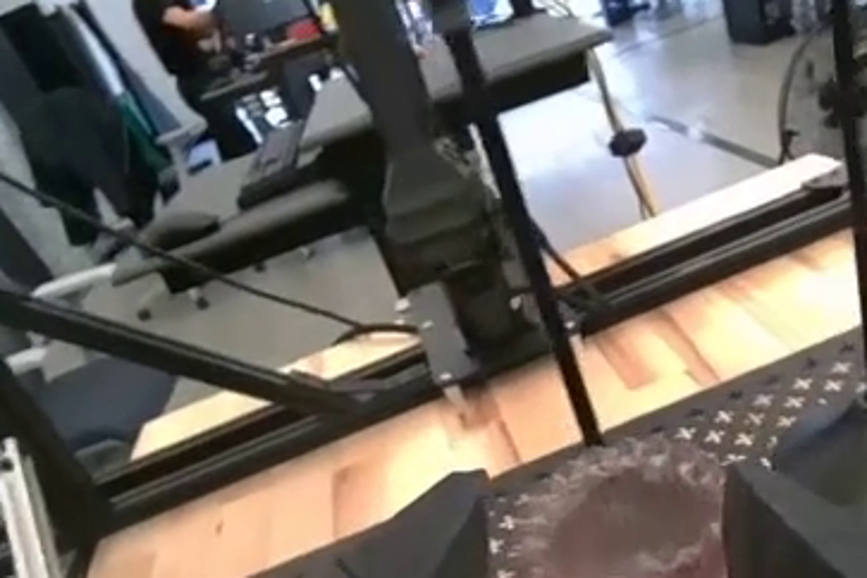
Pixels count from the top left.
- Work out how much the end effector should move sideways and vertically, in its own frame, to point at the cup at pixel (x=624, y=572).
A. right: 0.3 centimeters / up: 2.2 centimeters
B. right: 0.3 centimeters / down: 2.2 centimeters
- B
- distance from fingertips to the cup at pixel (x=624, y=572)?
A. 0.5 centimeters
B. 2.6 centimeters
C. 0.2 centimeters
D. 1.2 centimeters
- B
